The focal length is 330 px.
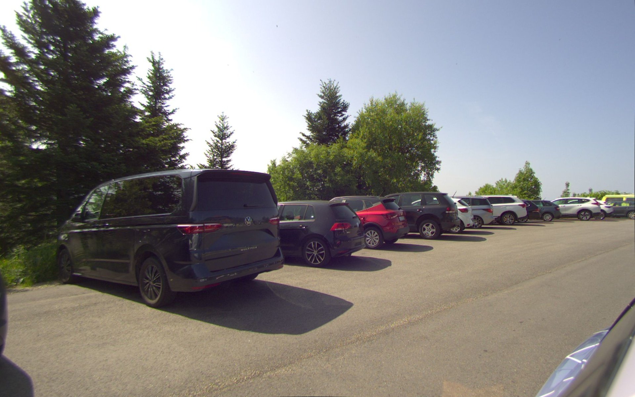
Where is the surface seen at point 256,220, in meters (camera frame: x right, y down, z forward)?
(-0.85, 0.37, 4.92)

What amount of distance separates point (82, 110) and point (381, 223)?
920 cm

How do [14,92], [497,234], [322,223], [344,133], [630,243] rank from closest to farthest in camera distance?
[322,223] → [14,92] → [630,243] → [497,234] → [344,133]

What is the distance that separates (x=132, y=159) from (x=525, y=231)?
620 inches

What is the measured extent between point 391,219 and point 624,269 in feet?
16.3

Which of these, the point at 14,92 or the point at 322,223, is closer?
the point at 322,223

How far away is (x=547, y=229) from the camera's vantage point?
15.1 meters

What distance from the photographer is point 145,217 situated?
4707 mm

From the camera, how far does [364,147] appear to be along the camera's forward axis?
68.0 feet

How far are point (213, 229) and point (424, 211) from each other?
368 inches

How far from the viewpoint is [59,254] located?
661 cm

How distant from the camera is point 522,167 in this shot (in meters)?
32.3

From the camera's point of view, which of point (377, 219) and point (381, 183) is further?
point (381, 183)

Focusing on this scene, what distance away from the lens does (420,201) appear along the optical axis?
40.0 ft

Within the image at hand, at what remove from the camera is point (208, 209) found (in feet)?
14.3

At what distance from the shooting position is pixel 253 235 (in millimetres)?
4805

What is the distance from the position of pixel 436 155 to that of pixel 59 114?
20203 millimetres

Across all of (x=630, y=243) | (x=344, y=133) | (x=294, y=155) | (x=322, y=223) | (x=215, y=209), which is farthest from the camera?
(x=344, y=133)

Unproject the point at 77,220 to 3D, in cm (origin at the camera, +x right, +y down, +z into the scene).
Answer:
(-425, 45, 591)

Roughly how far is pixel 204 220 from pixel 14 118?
32.6 ft

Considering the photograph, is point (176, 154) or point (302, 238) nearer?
point (302, 238)

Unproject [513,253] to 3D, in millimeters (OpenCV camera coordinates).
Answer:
(5175, 1462, 8485)

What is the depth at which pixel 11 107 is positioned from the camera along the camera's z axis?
30.2 ft
